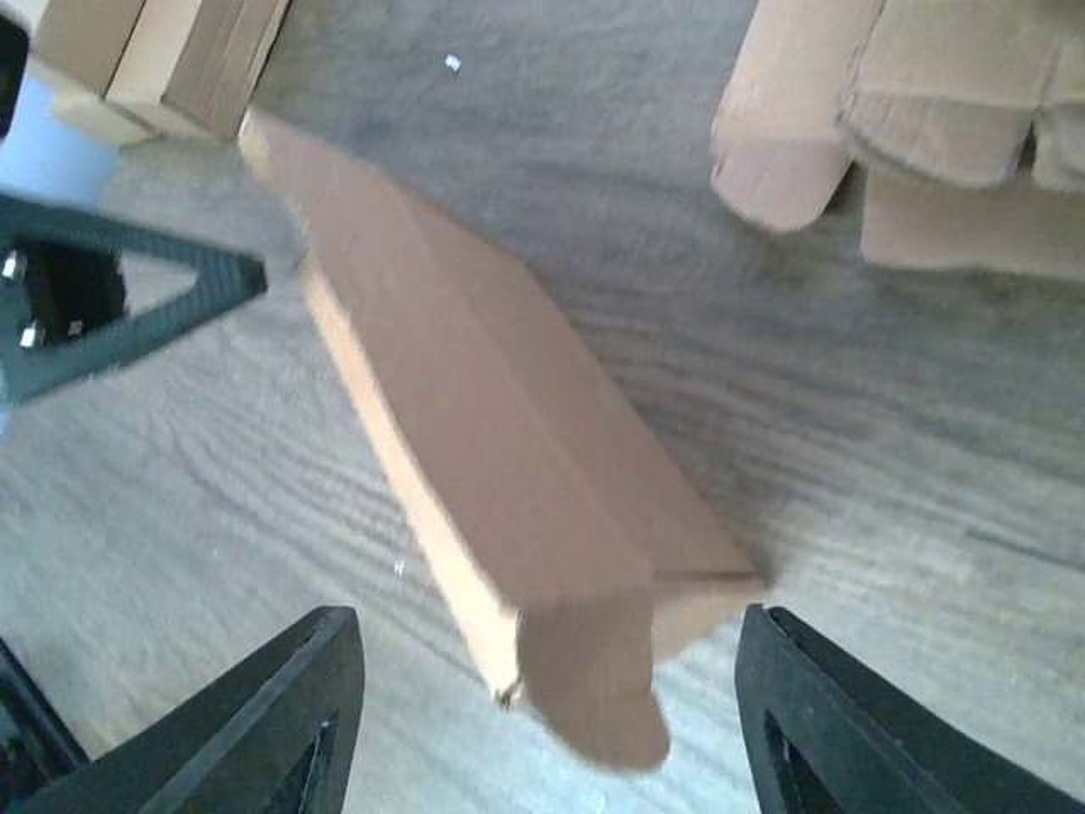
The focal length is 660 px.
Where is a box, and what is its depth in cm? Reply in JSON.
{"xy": [194, 60], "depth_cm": 45.5}
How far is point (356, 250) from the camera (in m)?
0.185
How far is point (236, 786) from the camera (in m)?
0.063
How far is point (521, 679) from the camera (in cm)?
12.1
